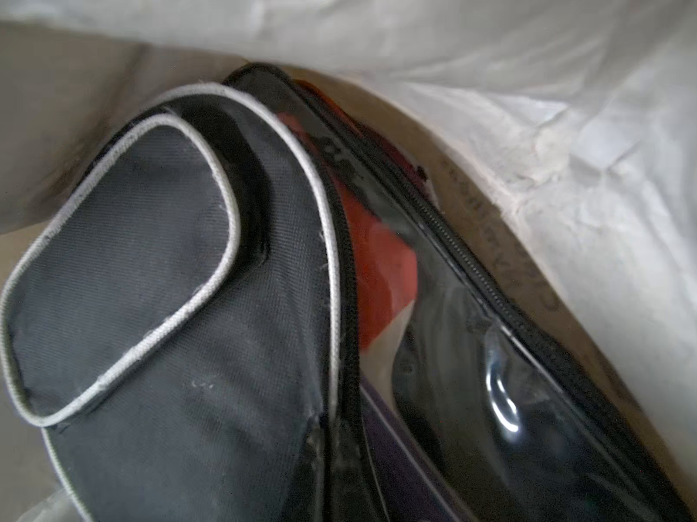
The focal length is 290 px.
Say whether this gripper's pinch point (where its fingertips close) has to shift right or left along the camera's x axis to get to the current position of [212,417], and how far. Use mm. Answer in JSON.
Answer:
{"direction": "left", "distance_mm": 41}

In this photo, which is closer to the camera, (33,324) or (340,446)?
(340,446)

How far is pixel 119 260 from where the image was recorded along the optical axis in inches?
4.32

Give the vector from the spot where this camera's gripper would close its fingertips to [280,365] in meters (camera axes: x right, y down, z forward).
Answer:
(-0.016, -0.018, 0.005)

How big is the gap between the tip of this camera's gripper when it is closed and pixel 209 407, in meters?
0.043

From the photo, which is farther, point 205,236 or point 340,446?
point 205,236

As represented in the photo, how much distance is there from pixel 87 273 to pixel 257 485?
0.104 metres

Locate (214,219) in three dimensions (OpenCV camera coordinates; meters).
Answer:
(-0.048, -0.014, 0.102)

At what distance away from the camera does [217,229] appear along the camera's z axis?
102mm

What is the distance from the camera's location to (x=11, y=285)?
0.127 meters

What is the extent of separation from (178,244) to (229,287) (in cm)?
2.4

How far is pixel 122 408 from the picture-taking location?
10.7 centimetres

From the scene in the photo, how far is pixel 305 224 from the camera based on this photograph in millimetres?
102

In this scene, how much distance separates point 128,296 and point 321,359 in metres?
0.080

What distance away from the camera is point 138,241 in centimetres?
10.8

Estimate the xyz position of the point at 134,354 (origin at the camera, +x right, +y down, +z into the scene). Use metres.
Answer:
(-0.081, 0.033, 0.104)

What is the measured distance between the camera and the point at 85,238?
0.378ft

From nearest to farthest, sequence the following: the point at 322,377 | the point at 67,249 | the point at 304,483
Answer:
the point at 304,483
the point at 322,377
the point at 67,249

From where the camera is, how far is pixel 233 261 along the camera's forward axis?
10.1cm

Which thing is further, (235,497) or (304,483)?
(235,497)

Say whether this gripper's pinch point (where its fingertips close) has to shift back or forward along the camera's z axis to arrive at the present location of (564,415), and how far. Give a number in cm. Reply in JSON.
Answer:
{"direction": "forward", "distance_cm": 1.9}

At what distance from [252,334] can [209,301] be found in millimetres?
20

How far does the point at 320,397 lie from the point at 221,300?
48mm

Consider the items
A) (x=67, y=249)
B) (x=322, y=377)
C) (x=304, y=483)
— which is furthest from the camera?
(x=67, y=249)

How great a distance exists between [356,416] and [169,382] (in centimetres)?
7.1

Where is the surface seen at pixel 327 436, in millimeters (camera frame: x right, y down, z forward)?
(-6, 46, 81)

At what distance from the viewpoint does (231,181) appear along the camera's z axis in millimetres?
103
